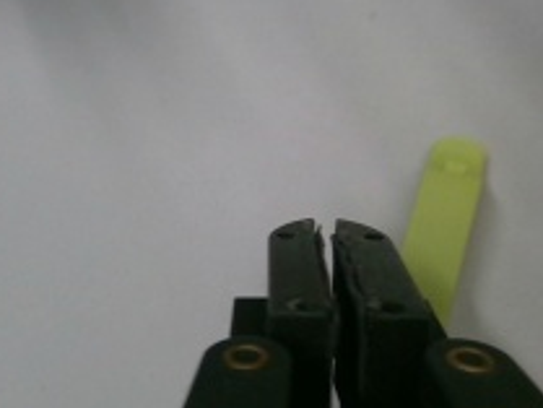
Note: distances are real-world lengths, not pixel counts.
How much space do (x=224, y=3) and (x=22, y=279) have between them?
0.095 metres

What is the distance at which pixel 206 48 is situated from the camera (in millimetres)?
161

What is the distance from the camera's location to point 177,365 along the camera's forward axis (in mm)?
127

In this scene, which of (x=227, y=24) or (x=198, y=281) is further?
(x=227, y=24)

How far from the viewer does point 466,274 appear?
122 millimetres

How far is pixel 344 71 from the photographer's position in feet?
0.490

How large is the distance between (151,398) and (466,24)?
0.121m

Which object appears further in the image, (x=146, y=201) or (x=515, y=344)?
(x=146, y=201)

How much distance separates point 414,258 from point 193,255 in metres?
0.054

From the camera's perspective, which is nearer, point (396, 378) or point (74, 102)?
point (396, 378)

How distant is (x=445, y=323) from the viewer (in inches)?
4.44

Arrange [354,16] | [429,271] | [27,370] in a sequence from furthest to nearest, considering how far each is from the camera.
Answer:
1. [354,16]
2. [27,370]
3. [429,271]

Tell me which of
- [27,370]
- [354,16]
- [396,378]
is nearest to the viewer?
[396,378]

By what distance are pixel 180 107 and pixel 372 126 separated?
0.052 metres

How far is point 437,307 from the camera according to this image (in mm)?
110

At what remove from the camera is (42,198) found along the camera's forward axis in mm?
151

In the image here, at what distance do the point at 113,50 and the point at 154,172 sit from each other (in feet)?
0.146

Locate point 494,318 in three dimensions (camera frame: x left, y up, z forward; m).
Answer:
(-0.047, -0.024, 0.119)

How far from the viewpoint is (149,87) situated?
0.159 meters

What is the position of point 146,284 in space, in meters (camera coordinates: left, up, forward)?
(0.030, -0.020, 0.136)

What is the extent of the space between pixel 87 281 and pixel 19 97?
64 millimetres

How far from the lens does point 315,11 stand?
159mm

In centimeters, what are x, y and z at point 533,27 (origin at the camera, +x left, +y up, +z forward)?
(-6.6, 4.5, 14.4)
